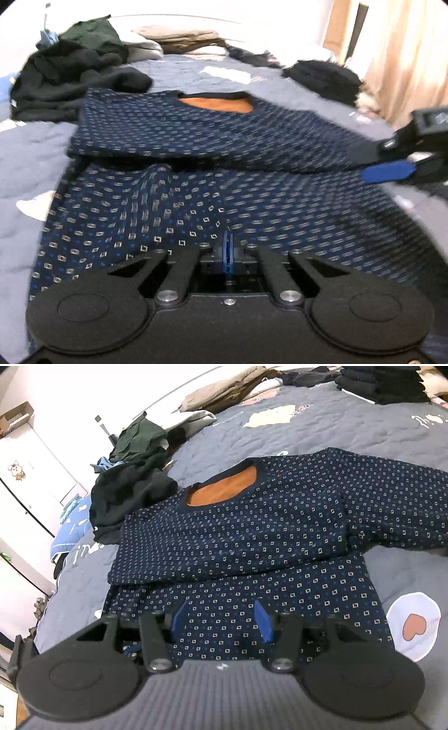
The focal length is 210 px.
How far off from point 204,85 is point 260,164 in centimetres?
40.0

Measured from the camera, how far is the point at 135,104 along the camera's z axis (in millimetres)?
298

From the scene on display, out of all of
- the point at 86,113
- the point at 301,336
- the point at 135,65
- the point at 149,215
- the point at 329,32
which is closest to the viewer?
the point at 301,336

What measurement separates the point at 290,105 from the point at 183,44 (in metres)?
0.97

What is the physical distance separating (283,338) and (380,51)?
6.077 feet

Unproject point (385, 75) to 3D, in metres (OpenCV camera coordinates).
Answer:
(1.177, -0.828, 1.093)

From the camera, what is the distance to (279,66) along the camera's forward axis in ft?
3.90

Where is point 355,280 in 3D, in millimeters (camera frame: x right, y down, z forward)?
(46, 35, 60)

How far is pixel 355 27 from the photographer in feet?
4.14

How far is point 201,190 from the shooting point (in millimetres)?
192

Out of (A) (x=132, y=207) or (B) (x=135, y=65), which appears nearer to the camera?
(A) (x=132, y=207)

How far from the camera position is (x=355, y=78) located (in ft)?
2.35

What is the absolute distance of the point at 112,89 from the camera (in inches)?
12.82

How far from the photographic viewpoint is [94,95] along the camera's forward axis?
266 mm

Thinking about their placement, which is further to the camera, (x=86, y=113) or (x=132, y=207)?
(x=86, y=113)

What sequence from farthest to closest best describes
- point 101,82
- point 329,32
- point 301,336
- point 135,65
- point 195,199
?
point 329,32 → point 135,65 → point 101,82 → point 195,199 → point 301,336

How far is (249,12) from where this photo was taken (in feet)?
4.20

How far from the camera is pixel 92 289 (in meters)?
0.05

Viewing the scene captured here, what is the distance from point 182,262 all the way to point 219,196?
0.366 feet

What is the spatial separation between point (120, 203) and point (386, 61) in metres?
1.82

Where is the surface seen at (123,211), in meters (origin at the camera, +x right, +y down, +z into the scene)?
(-0.087, 0.022, 0.155)

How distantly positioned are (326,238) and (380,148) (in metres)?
0.09

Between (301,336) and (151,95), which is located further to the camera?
(151,95)
